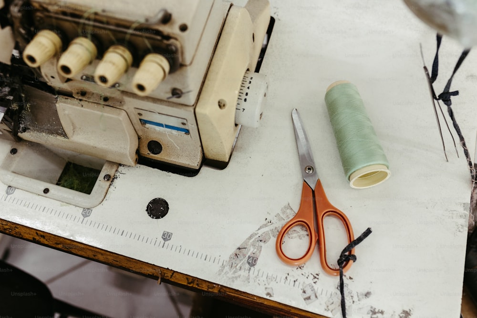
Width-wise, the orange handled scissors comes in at 2.9 inches.
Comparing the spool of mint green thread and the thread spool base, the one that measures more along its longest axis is the spool of mint green thread.
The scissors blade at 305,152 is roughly 0.6 inches across.
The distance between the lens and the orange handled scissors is 24.1 inches.
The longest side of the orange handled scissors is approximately 7.7 inches.
